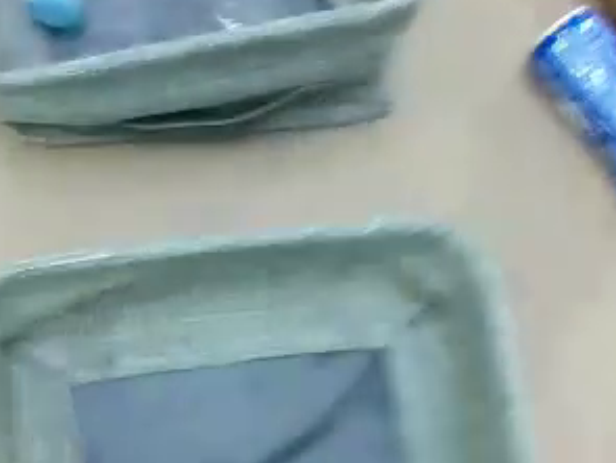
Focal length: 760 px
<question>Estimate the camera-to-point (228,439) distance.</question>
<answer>~34.9 cm</answer>
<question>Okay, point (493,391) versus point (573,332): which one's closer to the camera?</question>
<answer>Point (493,391)</answer>
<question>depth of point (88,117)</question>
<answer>~34.7 cm</answer>
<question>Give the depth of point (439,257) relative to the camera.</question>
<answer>~32.9 cm</answer>
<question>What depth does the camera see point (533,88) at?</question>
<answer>~44.2 cm</answer>
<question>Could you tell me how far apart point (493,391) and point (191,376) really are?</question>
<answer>~14.3 cm</answer>
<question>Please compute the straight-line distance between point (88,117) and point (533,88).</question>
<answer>~26.2 cm</answer>
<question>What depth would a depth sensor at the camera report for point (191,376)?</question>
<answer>~35.5 cm</answer>
